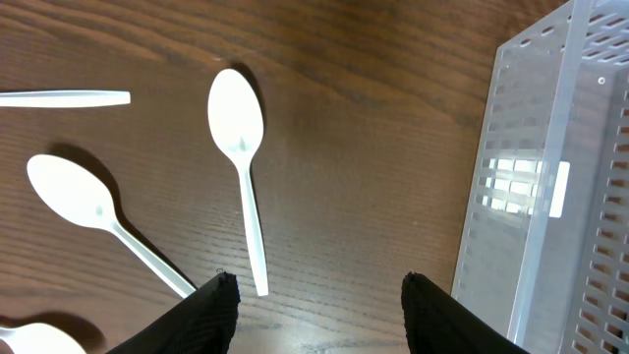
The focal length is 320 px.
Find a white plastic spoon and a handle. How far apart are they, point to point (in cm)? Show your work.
White plastic spoon: at (33, 338), depth ~ 23.5 cm
Handle: at (250, 211), depth ~ 24.1 cm
Difference in the image plane ~ 18.6 cm
Depth difference = 24.1 - 23.5 = 0.6 cm
Total distance = sqrt(difference in the image plane**2 + depth difference**2) = sqrt(18.6**2 + 0.6**2) = 18.6 cm
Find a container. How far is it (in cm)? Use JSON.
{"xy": [571, 273], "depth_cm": 26.4}
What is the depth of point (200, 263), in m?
0.243
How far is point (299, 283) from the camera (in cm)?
25.0
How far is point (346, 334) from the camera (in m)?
0.257
